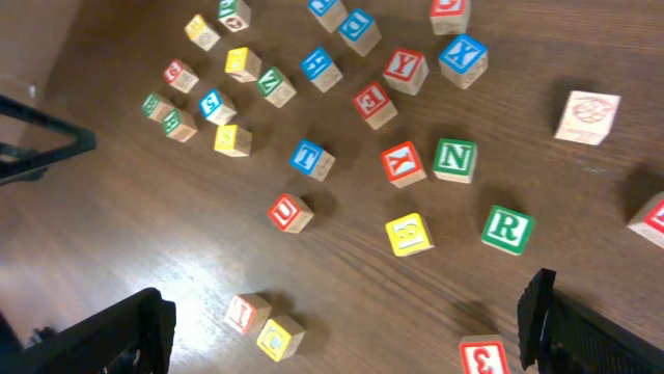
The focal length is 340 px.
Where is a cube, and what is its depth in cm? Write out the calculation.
Position in the image: (409, 235)
Edge pixels: (390, 241), (427, 229)
Size in the image = √((427 - 390)² + (241 - 229)²) = 39 px
True size ≈ 3.4 cm
Depth = focal length × true size / size in the image = 340 × 3.4 / 39 = 29.6 cm
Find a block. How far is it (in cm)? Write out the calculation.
Position in the image: (591, 108)
Edge pixels: (583, 142), (592, 93)
Size in the image = √((592 - 583)² + (142 - 93)²) = 50 px
True size ≈ 3.8 cm
Depth = focal length × true size / size in the image = 340 × 3.8 / 50 = 25.8 cm
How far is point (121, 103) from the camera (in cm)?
57.4
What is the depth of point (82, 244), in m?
0.54
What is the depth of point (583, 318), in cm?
7.2
